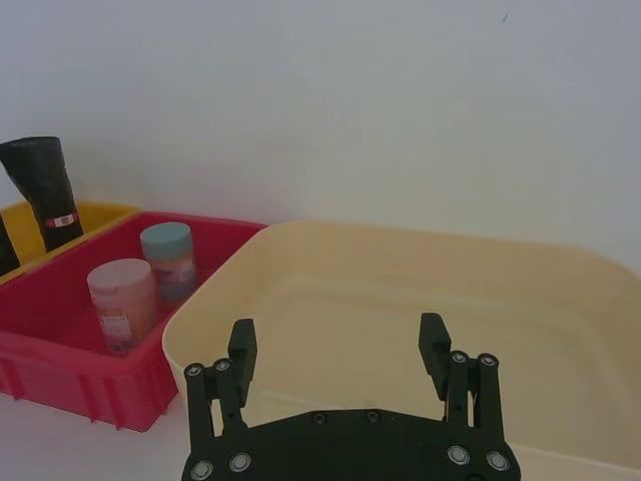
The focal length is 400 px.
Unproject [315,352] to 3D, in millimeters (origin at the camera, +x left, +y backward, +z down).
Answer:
(2, -359, 102)

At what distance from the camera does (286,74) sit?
1.275ft

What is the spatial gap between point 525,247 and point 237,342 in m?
0.299

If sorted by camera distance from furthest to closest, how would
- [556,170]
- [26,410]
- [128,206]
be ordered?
[128,206] → [556,170] → [26,410]

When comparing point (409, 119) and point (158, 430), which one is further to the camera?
point (409, 119)

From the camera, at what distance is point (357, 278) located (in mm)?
440

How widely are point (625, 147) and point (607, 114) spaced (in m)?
0.034

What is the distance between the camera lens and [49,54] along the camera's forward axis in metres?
0.452

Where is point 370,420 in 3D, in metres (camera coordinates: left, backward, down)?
(-0.015, -0.111, 0.051)

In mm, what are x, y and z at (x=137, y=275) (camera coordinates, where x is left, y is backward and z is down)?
(149, -325, 28)

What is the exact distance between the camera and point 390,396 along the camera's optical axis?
0.308 m

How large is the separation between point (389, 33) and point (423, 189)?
0.489 ft

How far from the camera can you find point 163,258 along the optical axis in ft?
1.271

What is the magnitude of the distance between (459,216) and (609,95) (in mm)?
158

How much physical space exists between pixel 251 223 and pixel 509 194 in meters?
0.273

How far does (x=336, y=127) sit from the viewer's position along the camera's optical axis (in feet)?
1.305

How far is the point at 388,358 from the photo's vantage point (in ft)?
1.127

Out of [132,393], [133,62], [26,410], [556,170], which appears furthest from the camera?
[133,62]

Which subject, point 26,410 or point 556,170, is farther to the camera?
point 556,170

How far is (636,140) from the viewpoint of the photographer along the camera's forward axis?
33.3 centimetres

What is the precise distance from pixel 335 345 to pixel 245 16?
0.324 m

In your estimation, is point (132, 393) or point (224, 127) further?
point (224, 127)

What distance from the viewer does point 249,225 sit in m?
0.450
